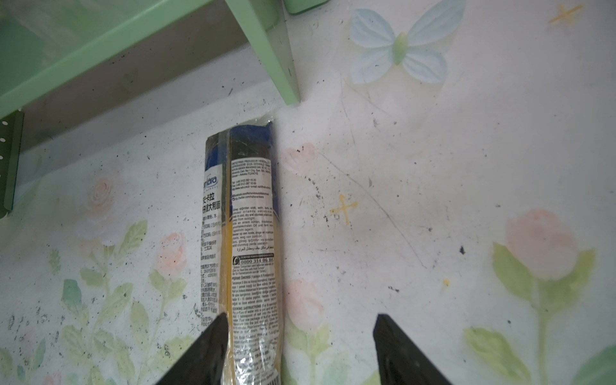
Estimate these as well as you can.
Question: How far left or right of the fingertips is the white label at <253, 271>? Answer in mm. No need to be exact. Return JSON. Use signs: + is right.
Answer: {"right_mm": -42}

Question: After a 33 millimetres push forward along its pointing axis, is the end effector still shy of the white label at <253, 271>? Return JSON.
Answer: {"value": true}

